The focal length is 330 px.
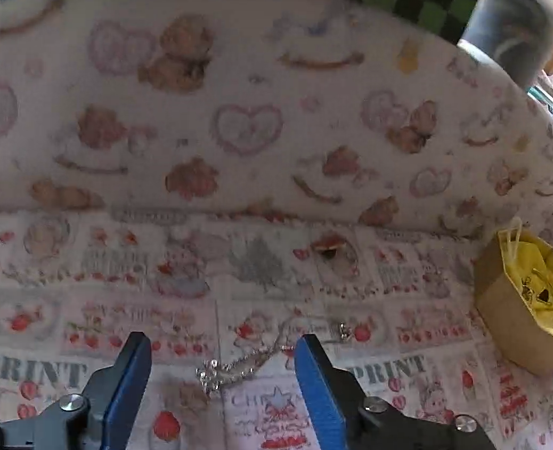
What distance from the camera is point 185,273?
160 mm

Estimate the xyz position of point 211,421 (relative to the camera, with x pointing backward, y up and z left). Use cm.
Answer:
(-11.4, -8.0, 2.4)

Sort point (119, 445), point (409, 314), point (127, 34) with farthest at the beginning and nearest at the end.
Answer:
point (409, 314), point (127, 34), point (119, 445)

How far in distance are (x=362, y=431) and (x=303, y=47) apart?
0.470 feet

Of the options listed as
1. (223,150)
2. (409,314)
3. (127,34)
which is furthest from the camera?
(409,314)

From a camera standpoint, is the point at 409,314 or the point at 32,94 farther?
the point at 409,314

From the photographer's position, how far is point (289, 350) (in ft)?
0.489

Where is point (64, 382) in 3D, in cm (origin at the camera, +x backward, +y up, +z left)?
(-10.1, -6.3, 8.4)

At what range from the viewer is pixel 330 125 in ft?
0.542

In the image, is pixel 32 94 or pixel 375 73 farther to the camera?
pixel 375 73

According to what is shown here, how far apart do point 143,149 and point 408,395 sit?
0.189m

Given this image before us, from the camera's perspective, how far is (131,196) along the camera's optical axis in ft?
0.560

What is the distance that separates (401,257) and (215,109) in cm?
15.8

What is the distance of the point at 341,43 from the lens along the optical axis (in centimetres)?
13.1

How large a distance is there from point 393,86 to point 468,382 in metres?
0.176

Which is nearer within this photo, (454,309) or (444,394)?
(444,394)

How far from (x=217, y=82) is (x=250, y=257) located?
95mm

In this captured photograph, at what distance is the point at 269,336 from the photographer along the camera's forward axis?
151 mm

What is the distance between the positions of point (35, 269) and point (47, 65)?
0.101 meters

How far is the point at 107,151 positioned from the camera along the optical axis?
145mm

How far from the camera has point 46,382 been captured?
0.319 ft

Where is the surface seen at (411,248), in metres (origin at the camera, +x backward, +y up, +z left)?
(-0.232, -0.015, -0.102)

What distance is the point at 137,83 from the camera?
12.4 centimetres
